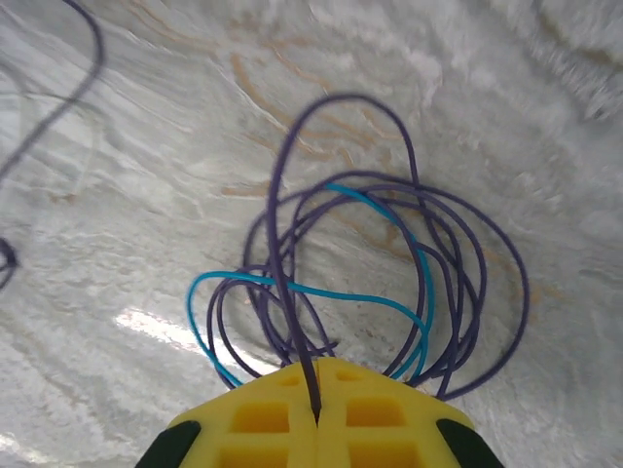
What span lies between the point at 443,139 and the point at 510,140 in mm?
22

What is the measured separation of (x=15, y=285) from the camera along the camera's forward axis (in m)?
0.158

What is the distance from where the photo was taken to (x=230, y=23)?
0.458 feet

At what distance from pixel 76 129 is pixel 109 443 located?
12.8 centimetres

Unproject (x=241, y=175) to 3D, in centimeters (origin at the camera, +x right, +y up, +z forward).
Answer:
(-2.6, 2.2, 14.1)

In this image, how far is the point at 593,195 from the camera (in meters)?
0.123

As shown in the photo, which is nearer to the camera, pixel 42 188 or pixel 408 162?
pixel 408 162

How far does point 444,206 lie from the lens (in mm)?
128

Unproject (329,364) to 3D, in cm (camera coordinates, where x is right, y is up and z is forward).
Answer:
(0.4, -3.0, 8.7)

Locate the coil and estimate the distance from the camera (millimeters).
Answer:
[458,292], 131 millimeters

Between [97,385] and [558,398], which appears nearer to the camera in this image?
[558,398]

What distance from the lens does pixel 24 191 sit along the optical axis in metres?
0.156

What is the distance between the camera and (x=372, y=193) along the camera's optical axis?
135 mm

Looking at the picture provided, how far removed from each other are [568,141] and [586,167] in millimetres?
10

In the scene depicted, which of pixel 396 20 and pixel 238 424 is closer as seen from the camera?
pixel 238 424

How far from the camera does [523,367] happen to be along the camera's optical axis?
129mm

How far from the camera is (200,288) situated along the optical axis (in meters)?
0.146

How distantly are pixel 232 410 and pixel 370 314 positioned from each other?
3.02 inches
